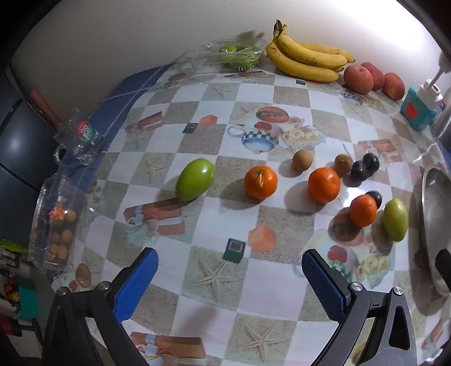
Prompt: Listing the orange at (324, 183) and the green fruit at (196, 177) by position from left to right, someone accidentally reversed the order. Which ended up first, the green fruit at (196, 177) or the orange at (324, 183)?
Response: The orange.

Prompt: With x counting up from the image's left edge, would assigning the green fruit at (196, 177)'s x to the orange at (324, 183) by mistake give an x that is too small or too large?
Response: Too small.

